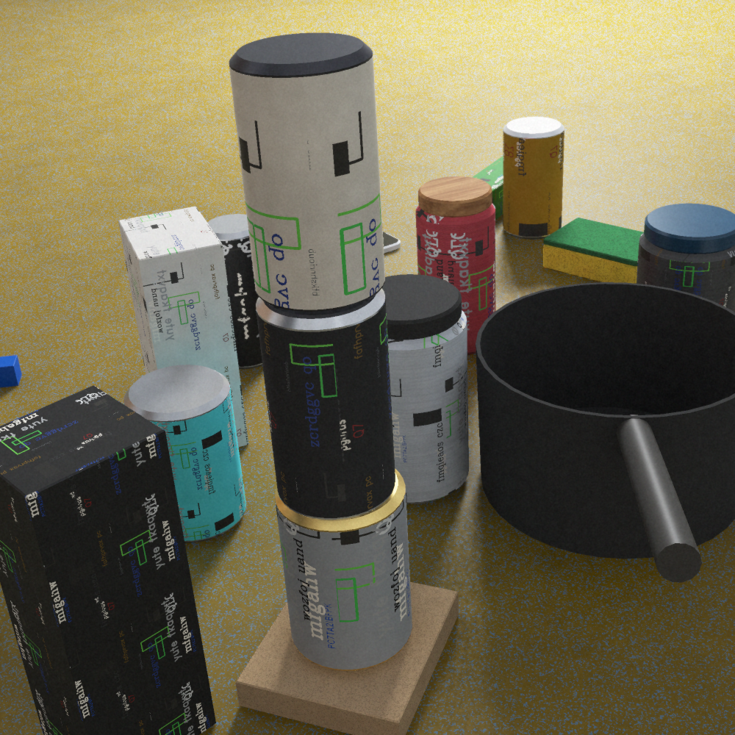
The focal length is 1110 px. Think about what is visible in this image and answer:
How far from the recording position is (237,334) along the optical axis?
995 mm

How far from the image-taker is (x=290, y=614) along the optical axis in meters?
0.654

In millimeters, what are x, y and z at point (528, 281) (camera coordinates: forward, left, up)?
(1144, -167, 88)

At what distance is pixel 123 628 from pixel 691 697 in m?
0.327

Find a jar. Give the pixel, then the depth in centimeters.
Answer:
(459, 243), 95.5 centimeters

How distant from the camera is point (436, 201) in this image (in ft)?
3.101

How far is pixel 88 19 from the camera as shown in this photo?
243.7 cm

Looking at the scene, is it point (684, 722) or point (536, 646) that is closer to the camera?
point (684, 722)

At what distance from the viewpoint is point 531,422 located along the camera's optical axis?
2.399 ft

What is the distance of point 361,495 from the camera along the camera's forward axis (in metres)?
0.588

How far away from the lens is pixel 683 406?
2.895 ft

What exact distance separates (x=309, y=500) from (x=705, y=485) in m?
0.295

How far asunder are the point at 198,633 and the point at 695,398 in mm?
453

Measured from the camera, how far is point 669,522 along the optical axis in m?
0.561

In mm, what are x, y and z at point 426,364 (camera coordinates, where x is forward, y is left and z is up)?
(760, -41, 2)

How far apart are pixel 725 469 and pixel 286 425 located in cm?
33.1

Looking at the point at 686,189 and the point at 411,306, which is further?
the point at 686,189

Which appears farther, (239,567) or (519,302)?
(519,302)
